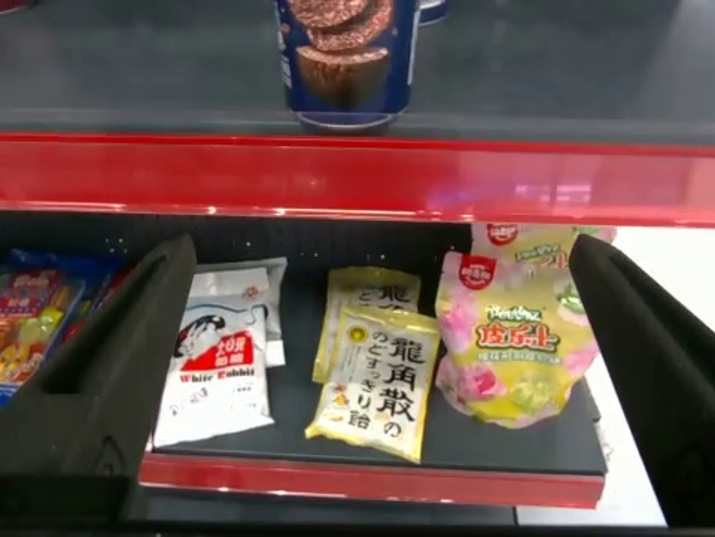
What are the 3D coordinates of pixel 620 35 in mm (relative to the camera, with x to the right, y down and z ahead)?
(179, -159, 338)

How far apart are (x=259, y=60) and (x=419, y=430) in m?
0.431

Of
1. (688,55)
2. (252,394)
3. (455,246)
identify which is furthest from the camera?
(455,246)

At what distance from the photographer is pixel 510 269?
502 millimetres

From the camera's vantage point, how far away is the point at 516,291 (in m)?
0.501

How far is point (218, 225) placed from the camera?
2.298ft

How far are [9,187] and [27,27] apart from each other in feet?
0.620

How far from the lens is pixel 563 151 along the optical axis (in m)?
0.241

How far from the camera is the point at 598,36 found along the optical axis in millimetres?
335

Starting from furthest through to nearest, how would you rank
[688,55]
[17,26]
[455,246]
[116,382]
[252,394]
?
[455,246] > [252,394] > [17,26] > [688,55] > [116,382]

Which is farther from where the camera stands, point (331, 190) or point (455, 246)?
point (455, 246)

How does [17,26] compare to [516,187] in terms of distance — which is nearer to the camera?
[516,187]

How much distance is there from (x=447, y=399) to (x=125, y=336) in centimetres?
55.8

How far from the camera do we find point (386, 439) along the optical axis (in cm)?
55.6

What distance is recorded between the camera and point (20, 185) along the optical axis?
25.9cm

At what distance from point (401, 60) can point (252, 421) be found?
0.467 metres

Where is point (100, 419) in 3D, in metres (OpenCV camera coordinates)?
(-0.039, 0.023, 0.073)

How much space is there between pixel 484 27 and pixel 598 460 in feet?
1.562

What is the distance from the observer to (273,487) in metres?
0.568

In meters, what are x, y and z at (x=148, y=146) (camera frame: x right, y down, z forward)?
(-0.108, -0.062, 0.248)

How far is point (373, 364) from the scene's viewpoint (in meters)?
0.609

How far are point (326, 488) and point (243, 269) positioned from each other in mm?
317

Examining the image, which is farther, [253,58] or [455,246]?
[455,246]
